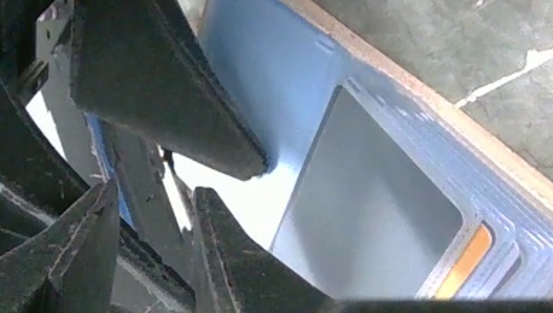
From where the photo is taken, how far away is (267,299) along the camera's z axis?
8.1 cm

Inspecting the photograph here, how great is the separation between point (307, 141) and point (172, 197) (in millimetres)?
114

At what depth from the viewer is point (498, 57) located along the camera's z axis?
0.513 ft

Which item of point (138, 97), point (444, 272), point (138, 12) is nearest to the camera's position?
point (444, 272)

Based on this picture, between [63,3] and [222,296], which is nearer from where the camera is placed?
[222,296]

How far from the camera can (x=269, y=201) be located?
23.0 cm

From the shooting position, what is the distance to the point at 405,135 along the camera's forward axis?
0.17 meters

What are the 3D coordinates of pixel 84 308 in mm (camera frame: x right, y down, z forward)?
(-32, 26, 102)

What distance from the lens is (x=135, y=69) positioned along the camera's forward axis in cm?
20.3

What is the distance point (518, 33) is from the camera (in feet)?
0.50

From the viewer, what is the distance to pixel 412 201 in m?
0.17

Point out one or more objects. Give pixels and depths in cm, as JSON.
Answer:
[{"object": "holder", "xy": [272, 51], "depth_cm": 20.8}]

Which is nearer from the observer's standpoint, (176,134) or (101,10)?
(101,10)

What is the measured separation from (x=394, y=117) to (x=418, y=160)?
0.01m

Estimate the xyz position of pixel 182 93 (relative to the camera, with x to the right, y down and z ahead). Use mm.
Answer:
(-32, -21, 206)

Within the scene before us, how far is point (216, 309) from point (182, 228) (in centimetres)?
22.1

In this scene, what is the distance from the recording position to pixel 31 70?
188 mm
